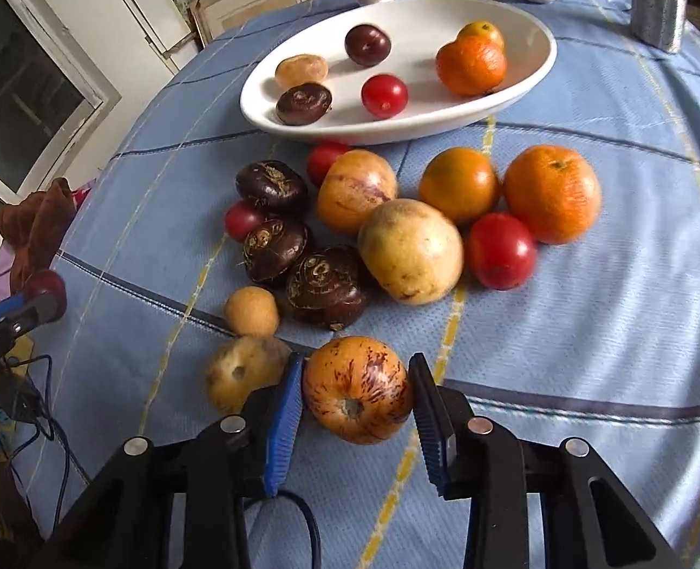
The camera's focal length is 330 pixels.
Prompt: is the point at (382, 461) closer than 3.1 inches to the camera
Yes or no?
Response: No.

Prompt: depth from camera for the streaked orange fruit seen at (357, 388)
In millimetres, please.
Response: 105 millimetres from the camera.

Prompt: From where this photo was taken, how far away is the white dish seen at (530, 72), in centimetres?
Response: Depth: 15.6 centimetres.

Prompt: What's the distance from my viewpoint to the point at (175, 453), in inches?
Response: 2.7 inches.

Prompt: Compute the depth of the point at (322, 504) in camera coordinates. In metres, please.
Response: It's about 0.122 metres away.

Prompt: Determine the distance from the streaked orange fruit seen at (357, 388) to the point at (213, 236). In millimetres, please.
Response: 167 millimetres or so.

